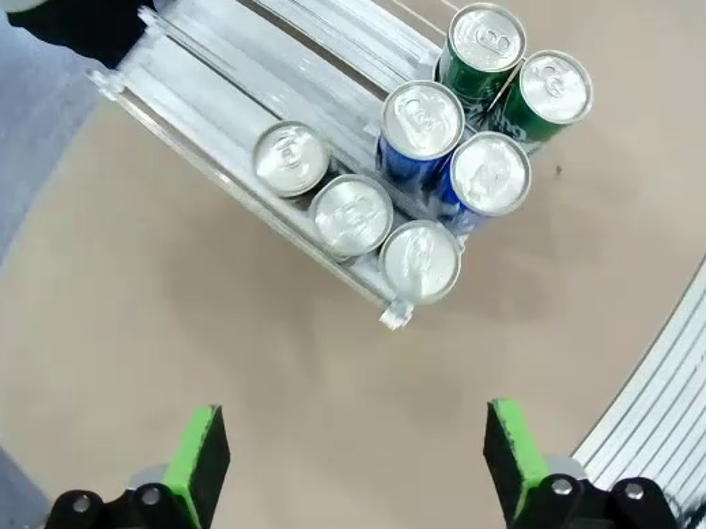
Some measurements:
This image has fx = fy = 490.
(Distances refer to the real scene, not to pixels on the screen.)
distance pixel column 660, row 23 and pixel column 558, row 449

46.9 centimetres

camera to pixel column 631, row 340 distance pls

42.6 centimetres

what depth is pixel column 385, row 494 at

43.8 centimetres

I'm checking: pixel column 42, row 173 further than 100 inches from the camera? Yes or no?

no

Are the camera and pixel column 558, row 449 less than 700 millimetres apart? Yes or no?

yes

